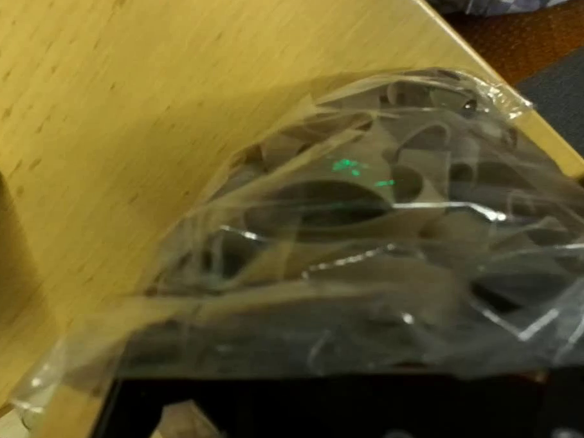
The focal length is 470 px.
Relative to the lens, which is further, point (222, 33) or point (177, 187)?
point (177, 187)

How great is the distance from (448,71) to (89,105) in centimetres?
17.3

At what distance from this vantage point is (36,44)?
220 millimetres

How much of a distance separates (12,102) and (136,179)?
69 mm

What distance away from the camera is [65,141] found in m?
0.239

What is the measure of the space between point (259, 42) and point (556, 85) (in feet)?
3.211

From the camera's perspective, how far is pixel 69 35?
219 mm

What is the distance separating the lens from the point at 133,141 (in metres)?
0.239

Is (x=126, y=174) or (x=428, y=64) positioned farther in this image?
(x=126, y=174)

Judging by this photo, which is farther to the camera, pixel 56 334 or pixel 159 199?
pixel 56 334

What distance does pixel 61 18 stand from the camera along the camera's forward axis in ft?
0.708

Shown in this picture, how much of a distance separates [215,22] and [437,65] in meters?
0.106

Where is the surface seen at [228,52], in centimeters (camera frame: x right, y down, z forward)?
(-3.0, -7.8, 22.2)

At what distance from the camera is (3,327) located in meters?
0.285

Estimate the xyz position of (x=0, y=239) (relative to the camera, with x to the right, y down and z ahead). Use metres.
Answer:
(-0.162, 0.011, 0.261)

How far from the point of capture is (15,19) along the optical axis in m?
0.216

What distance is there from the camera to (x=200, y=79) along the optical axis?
0.743ft

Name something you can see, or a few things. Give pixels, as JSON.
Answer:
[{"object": "plastic bag", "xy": [393, 242]}]
